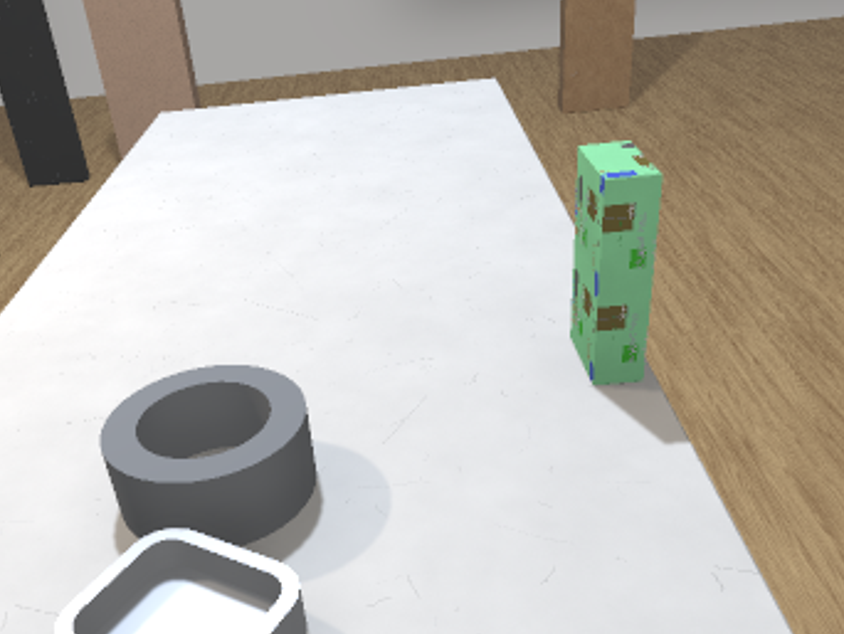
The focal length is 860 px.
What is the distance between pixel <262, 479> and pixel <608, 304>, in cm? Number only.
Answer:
23.6
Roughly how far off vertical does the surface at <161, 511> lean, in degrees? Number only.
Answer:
0
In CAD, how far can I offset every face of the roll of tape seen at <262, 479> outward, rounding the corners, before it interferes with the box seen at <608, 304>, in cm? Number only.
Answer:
18.7
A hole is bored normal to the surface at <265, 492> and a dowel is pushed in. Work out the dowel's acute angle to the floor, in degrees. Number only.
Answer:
0
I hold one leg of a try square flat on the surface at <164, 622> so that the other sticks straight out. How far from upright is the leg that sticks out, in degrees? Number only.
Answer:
0
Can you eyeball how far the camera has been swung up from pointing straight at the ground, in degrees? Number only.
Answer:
62
